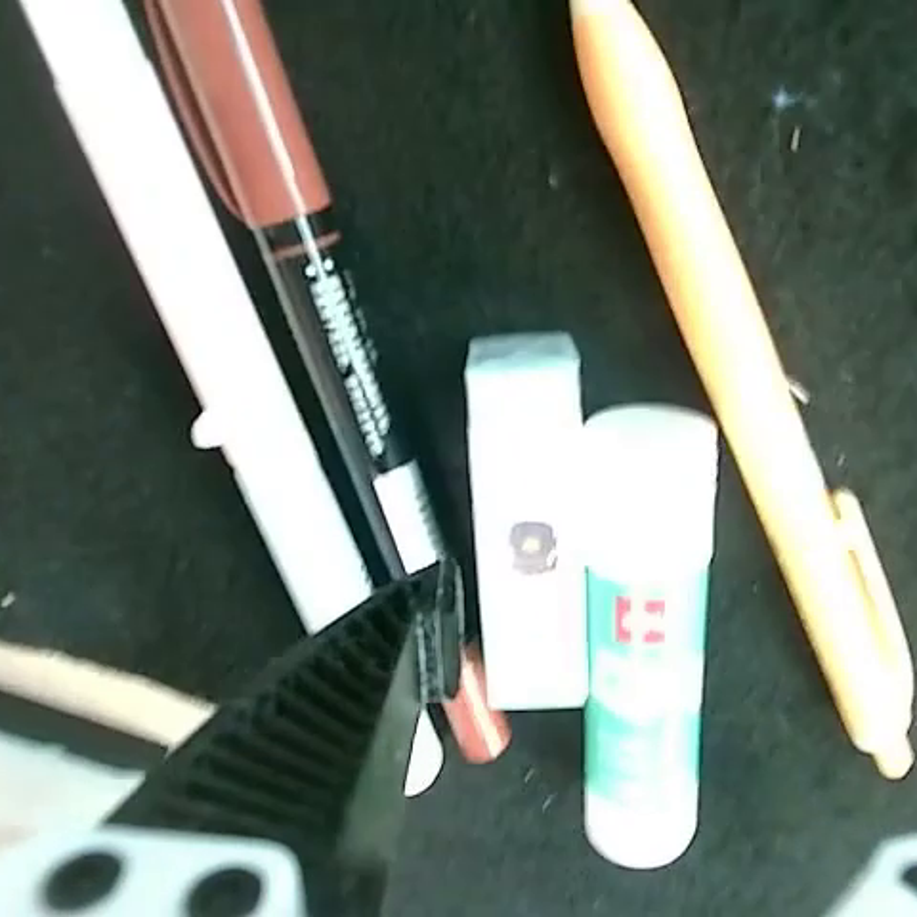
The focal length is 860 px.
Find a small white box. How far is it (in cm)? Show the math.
Location: (528, 518)
Opposite edges: (521, 334), (534, 710)
Apparent size = √((534 − 521)² + (710 − 334)²) = 376 px
Real size ≈ 6.2 cm
Depth = focal length × real size ÷ apparent size = 860 × 6.2 ÷ 376 = 14.2 cm
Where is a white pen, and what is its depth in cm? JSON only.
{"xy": [191, 325], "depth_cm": 12.8}
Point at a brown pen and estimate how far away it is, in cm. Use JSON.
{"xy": [298, 249], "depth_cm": 12.2}
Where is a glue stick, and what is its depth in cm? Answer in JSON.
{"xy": [648, 631], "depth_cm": 13.4}
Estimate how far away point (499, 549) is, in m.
0.132
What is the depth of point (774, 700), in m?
0.168
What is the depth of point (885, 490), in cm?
14.9
